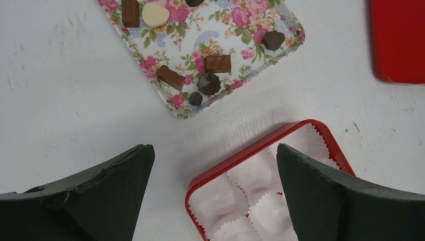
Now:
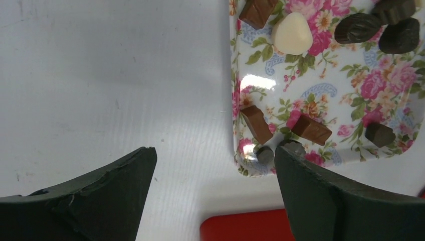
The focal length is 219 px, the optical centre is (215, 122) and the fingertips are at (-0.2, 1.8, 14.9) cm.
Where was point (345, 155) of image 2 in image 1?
[261, 68]
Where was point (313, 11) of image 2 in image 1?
[165, 1]
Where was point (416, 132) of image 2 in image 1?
[298, 23]
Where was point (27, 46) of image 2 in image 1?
[16, 103]
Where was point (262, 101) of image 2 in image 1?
[169, 64]
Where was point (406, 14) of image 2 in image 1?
out of view
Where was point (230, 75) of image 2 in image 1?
[132, 55]
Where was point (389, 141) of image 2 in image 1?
[280, 39]
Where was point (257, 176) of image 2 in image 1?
[196, 114]
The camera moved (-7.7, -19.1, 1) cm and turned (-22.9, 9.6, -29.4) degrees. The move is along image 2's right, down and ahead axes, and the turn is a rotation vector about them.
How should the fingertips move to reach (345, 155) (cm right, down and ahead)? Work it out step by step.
Same point in image 1: (261, 68)
Lens distortion: small
Without the rotation = (261, 68) rotated by (22.9, -9.6, 29.4) degrees = (277, -6)
Disparity in y = -6 - 155 = -161 px
Pixels from centre = -6 - 122 = -128 px
Depth = (focal length · move down - pixels from centre · move ahead) / disparity = (219 · (-19.1) - (-128) · 1) / (-161) = (-4182.9 - (-128)) / (-161) = -4054.9 / (-161) = 25.2 cm
Right of the camera = (x - centre x) · depth / focal length = (345 - 215) · 25.2 / 219 = 15.0 cm
Down from the camera = (y - centre y) · depth / focal length = (155 - 122) · 25.2 / 219 = 3.8 cm
From the fingertips = (right, down, depth) - fingertips = (15.0, 3.8, 25.2) - (-0.2, 1.8, 14.9) = (15.2, 2.0, 10.3) cm
If I closed now, would that point be between the fingertips? no
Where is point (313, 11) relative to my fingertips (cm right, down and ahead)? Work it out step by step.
Same point in image 1: (165, 1)
Lens distortion: small
Without the rotation = (165, 1) rotated by (22.9, -9.6, 29.4) degrees = (224, -190)
Disparity in y = -190 - 11 = -201 px
Pixels from centre = -190 - 122 = -312 px
Depth = (focal length · move down - pixels from centre · move ahead) / disparity = (219 · (-19.1) - (-312) · 1) / (-201) = (-4182.9 - (-312)) / (-201) = -3870.9 / (-201) = 19.3 cm
Right of the camera ≈ 8.8 cm
Down from the camera ≈ -9.9 cm
From the fingertips = (right, down, depth) - fingertips = (8.8, -9.9, 19.3) - (-0.2, 1.8, 14.9) = (9.0, -11.7, 4.4) cm
If I closed now, would that point be between the fingertips? no
